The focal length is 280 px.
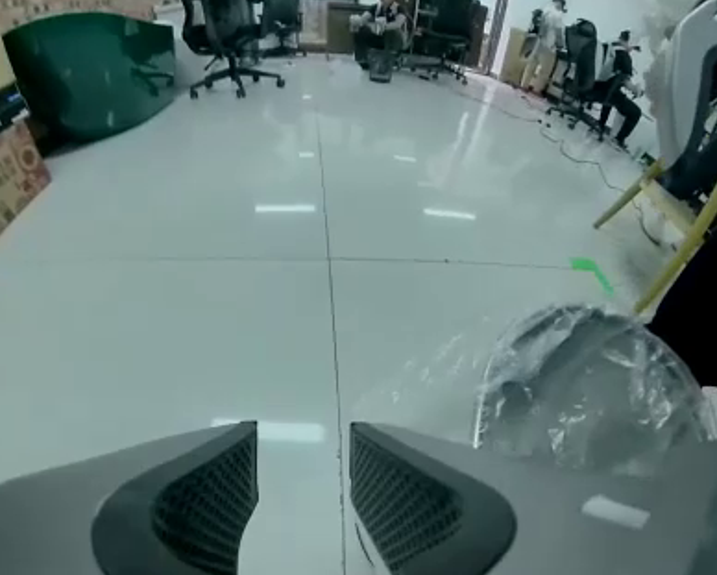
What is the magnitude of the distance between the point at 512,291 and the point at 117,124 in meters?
1.89

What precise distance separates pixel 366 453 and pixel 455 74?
4.26m

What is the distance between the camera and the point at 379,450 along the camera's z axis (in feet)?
0.32

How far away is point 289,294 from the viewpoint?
0.53 m

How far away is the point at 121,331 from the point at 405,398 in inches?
20.87

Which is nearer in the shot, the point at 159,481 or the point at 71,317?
the point at 159,481

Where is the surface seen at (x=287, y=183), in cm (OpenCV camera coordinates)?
(-20.9, -31.9, 80.1)

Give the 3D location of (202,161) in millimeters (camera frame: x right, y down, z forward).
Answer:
(-551, -469, 860)

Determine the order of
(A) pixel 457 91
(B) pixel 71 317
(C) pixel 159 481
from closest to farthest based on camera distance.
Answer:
(C) pixel 159 481, (B) pixel 71 317, (A) pixel 457 91

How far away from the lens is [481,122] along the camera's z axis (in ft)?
5.44

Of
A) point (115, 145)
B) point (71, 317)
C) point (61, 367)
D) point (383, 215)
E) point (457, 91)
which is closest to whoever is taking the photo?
point (61, 367)

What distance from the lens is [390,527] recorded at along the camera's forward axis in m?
0.09

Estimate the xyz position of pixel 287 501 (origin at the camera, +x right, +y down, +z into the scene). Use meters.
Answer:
(-0.082, 0.286, 0.305)

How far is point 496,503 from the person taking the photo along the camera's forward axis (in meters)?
0.06

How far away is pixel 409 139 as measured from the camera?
118.9cm

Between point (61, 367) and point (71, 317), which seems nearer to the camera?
point (61, 367)

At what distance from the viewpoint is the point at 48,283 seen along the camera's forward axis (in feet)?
1.40

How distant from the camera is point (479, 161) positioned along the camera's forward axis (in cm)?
114.6

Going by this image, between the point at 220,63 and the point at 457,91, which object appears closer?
the point at 220,63

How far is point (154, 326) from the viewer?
42.8 cm

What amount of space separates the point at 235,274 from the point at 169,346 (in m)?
0.20

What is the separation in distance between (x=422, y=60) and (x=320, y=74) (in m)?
1.67

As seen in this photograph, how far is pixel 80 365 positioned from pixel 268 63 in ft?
12.16
